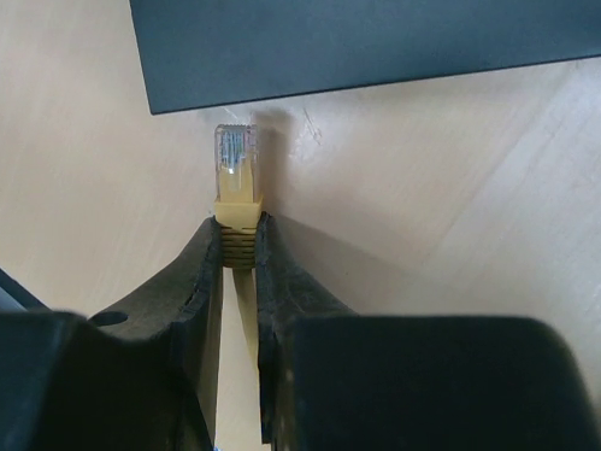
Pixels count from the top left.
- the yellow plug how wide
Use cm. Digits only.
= 1.3
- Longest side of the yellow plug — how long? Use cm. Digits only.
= 3.8
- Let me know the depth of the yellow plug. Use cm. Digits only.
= 13.4
